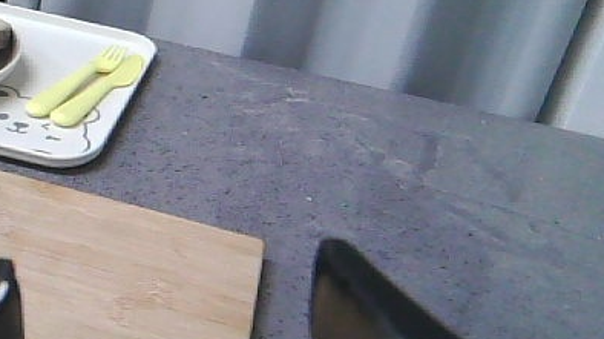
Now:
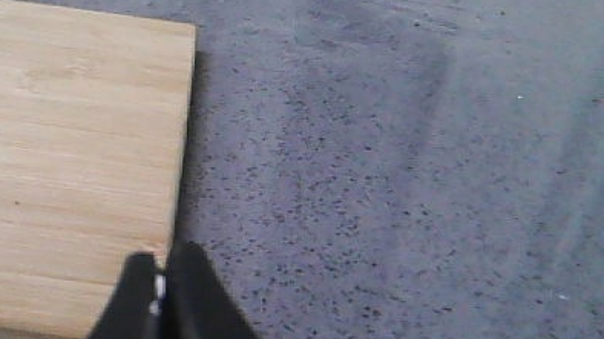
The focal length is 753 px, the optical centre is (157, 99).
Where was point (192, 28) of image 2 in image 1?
[260, 243]
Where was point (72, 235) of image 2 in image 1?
out of view
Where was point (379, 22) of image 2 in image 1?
[434, 228]
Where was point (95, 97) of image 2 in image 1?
[170, 335]
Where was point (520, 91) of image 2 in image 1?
[553, 334]
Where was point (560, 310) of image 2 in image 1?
out of view
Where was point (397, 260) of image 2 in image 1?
out of view
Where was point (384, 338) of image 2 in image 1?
out of view
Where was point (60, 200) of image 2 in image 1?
out of view
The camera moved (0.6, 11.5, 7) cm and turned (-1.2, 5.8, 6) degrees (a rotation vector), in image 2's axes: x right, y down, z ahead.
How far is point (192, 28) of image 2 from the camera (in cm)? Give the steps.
In image 1: (260, 243)
Lens distortion: small
With the camera's turn undone = (260, 243) rotated by (1.2, -5.8, -6) degrees = (196, 218)
Disparity in y = 218 - 28 = 190 px
Pixels from centre = 218 - 99 = 119 px
Depth = (focal length · move down - pixels from centre · move ahead) / disparity = (753 · 11.5 - 119 · 7) / 190 = (8659.5 - 833) / 190 = 7826.5 / 190 = 41.2 cm
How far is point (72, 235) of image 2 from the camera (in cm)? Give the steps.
In image 1: out of view, so can't triangulate
Estimated depth ≈ 23.5 cm
